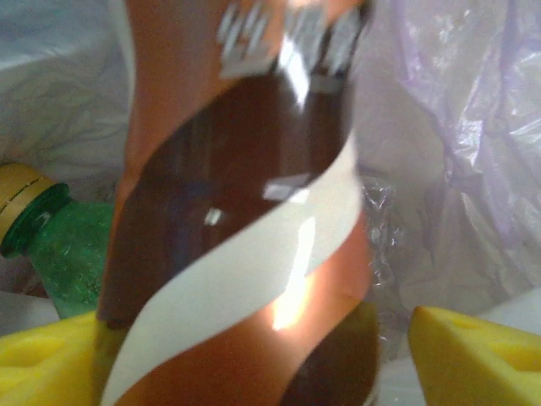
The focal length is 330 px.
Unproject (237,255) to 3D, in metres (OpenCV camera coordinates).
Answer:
(-0.006, 0.010, 0.060)

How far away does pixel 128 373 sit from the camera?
64 mm

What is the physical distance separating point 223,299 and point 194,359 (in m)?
0.012

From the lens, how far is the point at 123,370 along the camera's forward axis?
0.064 m

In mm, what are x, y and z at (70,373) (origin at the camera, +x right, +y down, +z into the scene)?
(-38, 33, 63)

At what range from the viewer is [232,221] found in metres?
0.061

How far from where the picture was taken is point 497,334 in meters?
0.071

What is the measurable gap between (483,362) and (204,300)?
5.4 cm

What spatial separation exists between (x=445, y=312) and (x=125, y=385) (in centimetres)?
7.6

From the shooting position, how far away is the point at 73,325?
0.248 feet

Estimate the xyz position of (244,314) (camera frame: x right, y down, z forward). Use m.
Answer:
(-0.005, 0.021, 0.060)

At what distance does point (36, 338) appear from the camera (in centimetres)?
7.0

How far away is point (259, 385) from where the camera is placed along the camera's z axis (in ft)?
0.198

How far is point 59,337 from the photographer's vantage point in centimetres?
7.0

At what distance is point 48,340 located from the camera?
7.0 centimetres

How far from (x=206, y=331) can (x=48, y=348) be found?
38 millimetres
